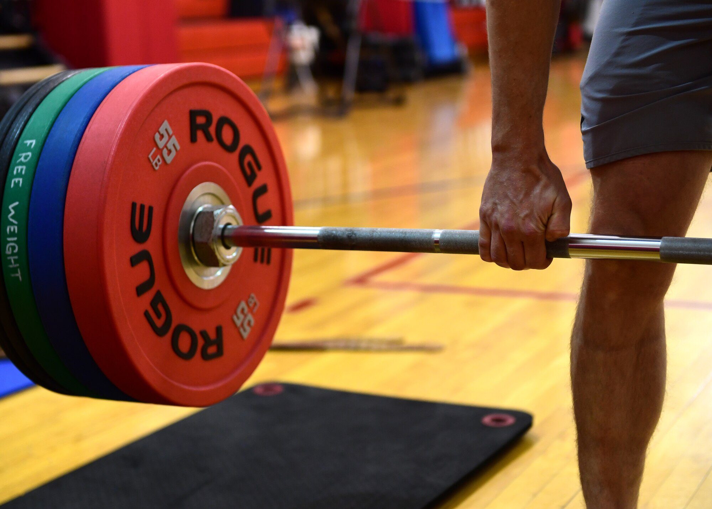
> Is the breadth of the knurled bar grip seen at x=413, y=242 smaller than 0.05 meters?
yes
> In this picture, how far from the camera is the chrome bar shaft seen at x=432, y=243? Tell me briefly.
Roughly 1.66 meters from the viewpoint.
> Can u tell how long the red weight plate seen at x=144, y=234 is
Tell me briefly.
Roughly 0.44 meters.
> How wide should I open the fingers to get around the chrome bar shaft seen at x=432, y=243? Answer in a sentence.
It's about 0.02 meters across.
